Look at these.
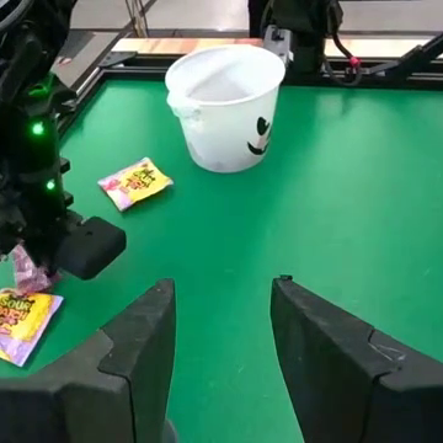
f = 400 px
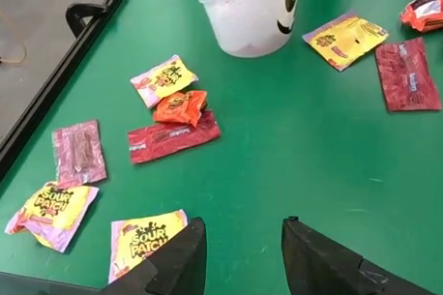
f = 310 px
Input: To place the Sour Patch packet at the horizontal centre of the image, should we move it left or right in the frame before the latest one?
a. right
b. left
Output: a.
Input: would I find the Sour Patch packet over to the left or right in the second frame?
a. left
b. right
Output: b.
